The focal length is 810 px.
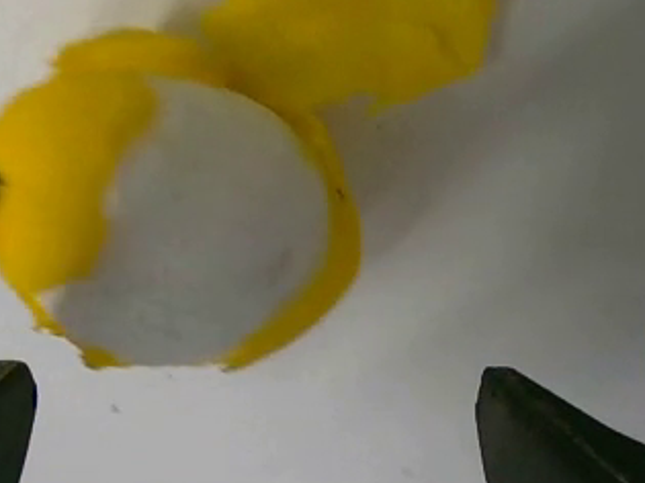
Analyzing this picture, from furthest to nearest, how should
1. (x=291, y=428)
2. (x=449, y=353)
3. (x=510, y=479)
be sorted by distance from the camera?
1. (x=291, y=428)
2. (x=449, y=353)
3. (x=510, y=479)

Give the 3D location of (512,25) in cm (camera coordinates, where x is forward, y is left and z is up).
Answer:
(14.7, -3.4, 3.8)

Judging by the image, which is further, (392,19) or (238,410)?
(238,410)

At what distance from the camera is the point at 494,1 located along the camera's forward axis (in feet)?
0.471

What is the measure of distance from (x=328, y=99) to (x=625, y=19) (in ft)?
0.179

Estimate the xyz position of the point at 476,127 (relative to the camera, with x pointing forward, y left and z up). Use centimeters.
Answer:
(16.3, -3.0, 2.2)

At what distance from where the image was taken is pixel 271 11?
0.501ft

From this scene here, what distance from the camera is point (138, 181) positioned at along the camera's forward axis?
0.131 meters

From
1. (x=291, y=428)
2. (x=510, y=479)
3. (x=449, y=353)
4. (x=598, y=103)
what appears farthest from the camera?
(x=291, y=428)

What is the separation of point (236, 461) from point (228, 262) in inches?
6.46

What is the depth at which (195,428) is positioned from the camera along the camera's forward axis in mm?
276

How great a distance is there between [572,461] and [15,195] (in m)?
0.095

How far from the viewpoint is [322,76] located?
157 mm

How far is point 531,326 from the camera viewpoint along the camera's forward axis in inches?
7.80

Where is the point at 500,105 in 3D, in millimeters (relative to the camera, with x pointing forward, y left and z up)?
(158, -34, 26)

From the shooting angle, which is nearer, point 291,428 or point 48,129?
point 48,129

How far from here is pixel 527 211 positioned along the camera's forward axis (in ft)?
0.572

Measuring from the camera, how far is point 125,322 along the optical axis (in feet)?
0.455

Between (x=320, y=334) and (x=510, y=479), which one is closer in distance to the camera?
(x=510, y=479)

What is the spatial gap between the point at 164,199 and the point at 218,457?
176 millimetres

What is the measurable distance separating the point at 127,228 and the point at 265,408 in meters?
0.136

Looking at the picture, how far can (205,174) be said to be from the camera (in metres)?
0.136
